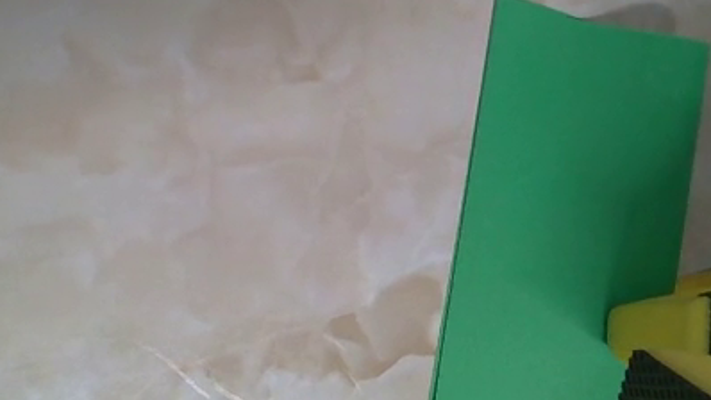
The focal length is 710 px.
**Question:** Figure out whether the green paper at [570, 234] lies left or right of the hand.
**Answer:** right

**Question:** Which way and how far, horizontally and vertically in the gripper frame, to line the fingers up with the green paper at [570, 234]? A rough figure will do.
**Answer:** You'd move 10 centimetres to the right and 6 centimetres down.

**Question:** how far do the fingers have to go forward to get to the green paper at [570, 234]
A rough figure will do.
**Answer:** The green paper at [570, 234] is 12 centimetres ahead.

